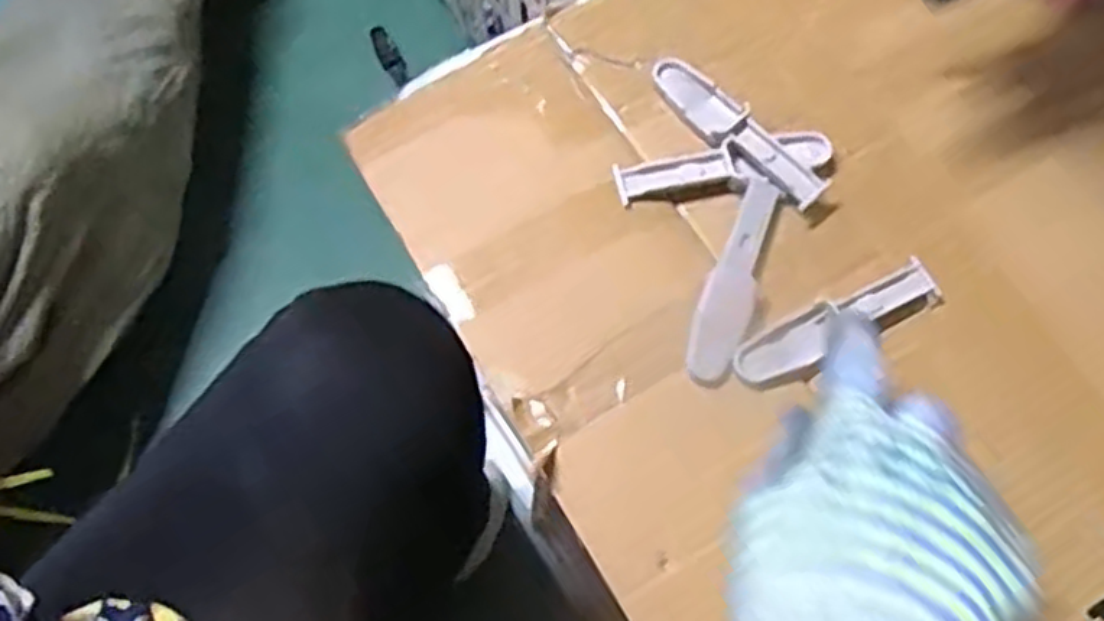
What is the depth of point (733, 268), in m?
0.41
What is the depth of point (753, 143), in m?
0.43
